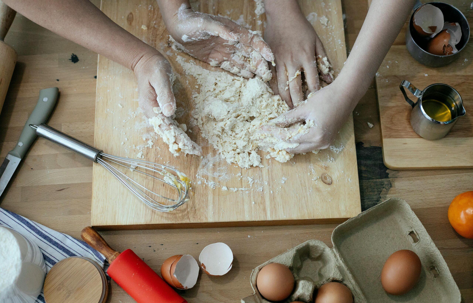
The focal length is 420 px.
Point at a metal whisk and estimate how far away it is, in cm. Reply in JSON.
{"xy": [126, 165], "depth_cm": 55.9}
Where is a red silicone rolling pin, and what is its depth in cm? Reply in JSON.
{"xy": [132, 272], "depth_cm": 50.8}
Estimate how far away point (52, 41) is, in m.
0.636
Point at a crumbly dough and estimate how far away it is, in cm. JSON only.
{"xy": [238, 116], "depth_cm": 55.4}
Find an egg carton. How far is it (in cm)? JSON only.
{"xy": [366, 258], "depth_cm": 52.2}
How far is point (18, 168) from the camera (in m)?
0.584
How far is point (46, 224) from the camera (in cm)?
56.5
